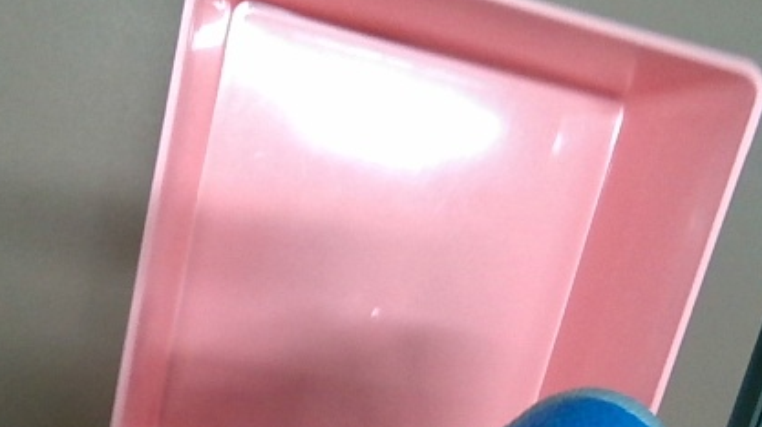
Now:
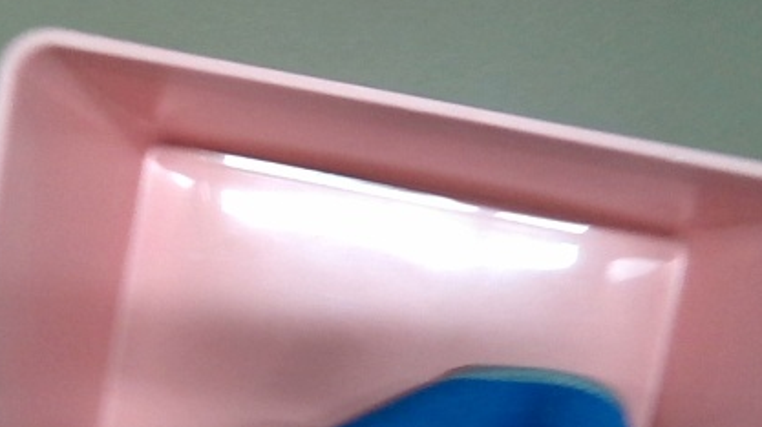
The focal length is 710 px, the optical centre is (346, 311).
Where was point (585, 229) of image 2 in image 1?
[555, 91]
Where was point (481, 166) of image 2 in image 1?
[495, 35]
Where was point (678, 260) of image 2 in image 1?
[617, 120]
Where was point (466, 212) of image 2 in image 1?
[469, 71]
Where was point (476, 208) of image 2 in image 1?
[476, 69]
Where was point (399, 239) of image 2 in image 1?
[418, 90]
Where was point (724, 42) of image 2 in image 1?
out of view
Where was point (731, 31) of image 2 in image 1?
out of view
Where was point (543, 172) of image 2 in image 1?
[539, 43]
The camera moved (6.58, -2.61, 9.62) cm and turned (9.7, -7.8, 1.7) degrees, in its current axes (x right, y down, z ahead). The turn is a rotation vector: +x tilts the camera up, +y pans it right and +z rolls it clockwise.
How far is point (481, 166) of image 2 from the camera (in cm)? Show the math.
Match in image 1: (495, 35)
Lens distortion: small
Without the rotation = (495, 35) rotated by (-9.7, 7.8, -1.7) degrees = (583, 153)
Shift in x = 583 − 481 = 102 px
Pixels from centre = 583 − 346 = 237 px
Depth = (focal length × move right − pixels from centre × move ahead) / shift = (710 × 6.58 − 237 × 9.62) / 102 = (4671.8 − 2279.94) / 102 = 2391.86 / 102 = 23.4 cm
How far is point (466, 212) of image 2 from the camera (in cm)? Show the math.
Match in image 1: (469, 71)
Lens distortion: small
Without the rotation = (469, 71) rotated by (-9.7, 7.8, -1.7) degrees = (559, 189)
Shift in x = 559 − 466 = 93 px
Pixels from centre = 559 − 346 = 213 px
Depth = (focal length × move right − pixels from centre × move ahead) / shift = (710 × 6.58 − 213 × 9.62) / 93 = (4671.8 − 2049.06) / 93 = 2622.74 / 93 = 28.2 cm
